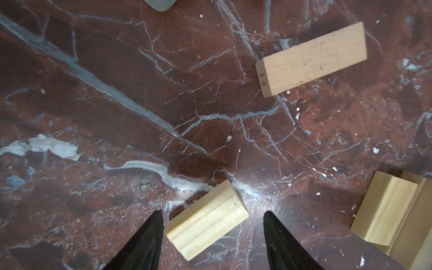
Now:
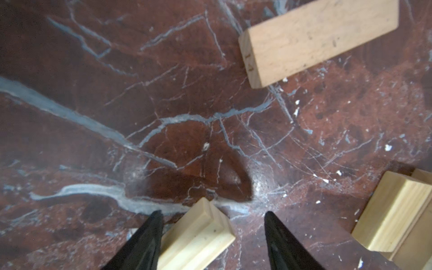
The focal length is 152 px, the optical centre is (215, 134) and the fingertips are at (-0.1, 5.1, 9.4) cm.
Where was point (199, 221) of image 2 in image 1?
[223, 194]
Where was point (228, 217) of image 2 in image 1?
[243, 199]
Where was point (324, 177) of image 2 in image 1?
[322, 171]
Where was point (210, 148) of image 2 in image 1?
[232, 140]
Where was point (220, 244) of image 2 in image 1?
[238, 217]
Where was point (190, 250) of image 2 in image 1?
[215, 218]
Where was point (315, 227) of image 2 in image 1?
[317, 218]
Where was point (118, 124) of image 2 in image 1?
[169, 118]
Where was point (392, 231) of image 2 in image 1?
[385, 224]
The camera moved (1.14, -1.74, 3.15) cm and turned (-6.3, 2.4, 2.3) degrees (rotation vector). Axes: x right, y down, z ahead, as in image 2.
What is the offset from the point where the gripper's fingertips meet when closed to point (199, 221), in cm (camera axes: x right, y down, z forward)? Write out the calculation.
Same point in image 1: (223, 194)
Lens distortion: small
Without the rotation = (223, 194) rotated by (6.3, -2.4, -2.3) degrees = (218, 175)
Parallax in y = 175 - 221 = -46 px
Pixels from centre = 175 - 134 = 41 px
Depth = (focal length * move down - pixels from centre * move ahead) / parallax = (152 * (-1.74) - 41 * 3.15) / (-46) = (-264.48 - 129.15) / (-46) = -393.63 / (-46) = 8.6 cm
Right of the camera: about -0.9 cm
Down from the camera: about 4.6 cm
From the fingertips = (right, down, depth) - fingertips = (-0.9, 4.6, 8.6) - (-0.1, 5.1, 9.4) = (-0.8, -0.5, -0.8) cm
Would closing now pinch that exact spot? yes
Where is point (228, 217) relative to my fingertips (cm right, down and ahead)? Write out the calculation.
Same point in image 1: (243, 199)
Lens distortion: small
Without the rotation = (243, 199) rotated by (6.3, -2.4, -2.3) degrees = (238, 179)
Parallax in y = 179 - 217 = -38 px
Pixels from centre = 179 - 134 = 45 px
Depth = (focal length * move down - pixels from centre * move ahead) / parallax = (152 * (-1.74) - 45 * 3.15) / (-38) = (-264.48 - 141.75) / (-38) = -406.23 / (-38) = 10.7 cm
Right of the camera: about 1.0 cm
Down from the camera: about 5.4 cm
From the fingertips = (right, down, depth) - fingertips = (1.0, 5.4, 10.7) - (-0.1, 5.1, 9.4) = (1.1, 0.3, 1.3) cm
Would closing now pinch that exact spot? maybe
